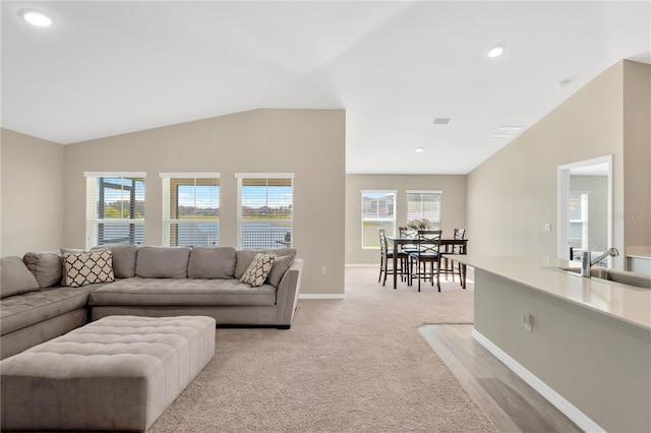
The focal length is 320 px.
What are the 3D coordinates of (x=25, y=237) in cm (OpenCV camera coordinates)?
(-406, 28, 440)

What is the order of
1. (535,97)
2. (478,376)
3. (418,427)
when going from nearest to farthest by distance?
(418,427)
(478,376)
(535,97)

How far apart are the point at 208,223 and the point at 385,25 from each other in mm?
3635

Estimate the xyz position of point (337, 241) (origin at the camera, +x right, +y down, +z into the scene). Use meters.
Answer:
(0.17, 0.37, 4.85)

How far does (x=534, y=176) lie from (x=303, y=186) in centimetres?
386

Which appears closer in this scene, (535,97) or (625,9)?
(625,9)

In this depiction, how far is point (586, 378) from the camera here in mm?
1838

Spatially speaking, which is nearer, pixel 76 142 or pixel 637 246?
pixel 637 246

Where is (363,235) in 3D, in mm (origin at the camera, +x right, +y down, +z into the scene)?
(943, 465, 8023)

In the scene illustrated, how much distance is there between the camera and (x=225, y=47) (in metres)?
3.20

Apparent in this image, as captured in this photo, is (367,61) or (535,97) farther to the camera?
(535,97)

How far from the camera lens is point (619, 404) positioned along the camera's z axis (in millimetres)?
1617

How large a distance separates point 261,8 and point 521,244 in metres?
5.52

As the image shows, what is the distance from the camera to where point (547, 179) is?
509 centimetres

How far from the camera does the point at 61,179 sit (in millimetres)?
4996

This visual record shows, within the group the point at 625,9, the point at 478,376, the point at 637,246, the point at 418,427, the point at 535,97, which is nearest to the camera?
the point at 418,427

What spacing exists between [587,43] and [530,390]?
3545 mm

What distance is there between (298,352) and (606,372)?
2.13 metres

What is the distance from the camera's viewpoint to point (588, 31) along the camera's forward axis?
3270mm

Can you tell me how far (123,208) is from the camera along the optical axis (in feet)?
16.7

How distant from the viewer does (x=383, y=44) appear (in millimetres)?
3354

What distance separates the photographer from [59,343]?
2.13 meters

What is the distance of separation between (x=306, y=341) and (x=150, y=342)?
4.79 feet
